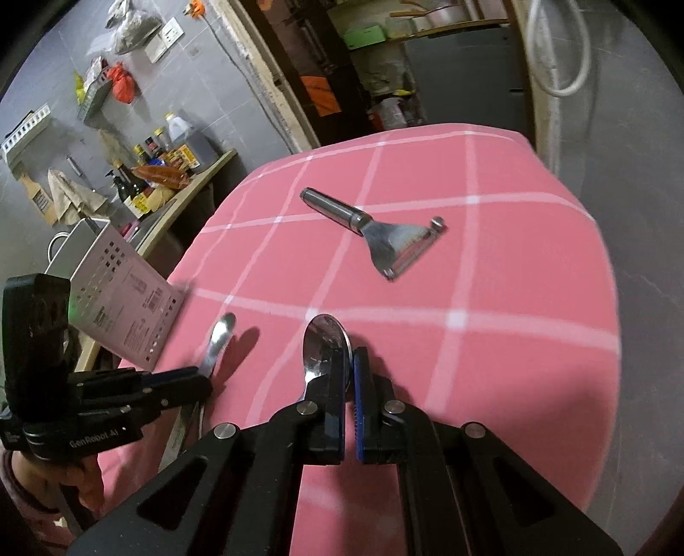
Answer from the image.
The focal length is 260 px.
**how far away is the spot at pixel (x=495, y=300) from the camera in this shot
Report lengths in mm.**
I'd estimate 120 mm.

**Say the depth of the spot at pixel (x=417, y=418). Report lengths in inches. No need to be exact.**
Close to 3 in.

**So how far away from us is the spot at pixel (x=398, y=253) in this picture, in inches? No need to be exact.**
7 in from the camera.

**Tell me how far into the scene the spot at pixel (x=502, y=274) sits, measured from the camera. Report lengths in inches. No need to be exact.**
5 in, roughly.

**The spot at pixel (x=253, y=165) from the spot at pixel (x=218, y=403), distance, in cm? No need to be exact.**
Straight line: 82 cm.

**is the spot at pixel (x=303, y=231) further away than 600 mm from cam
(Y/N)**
N.

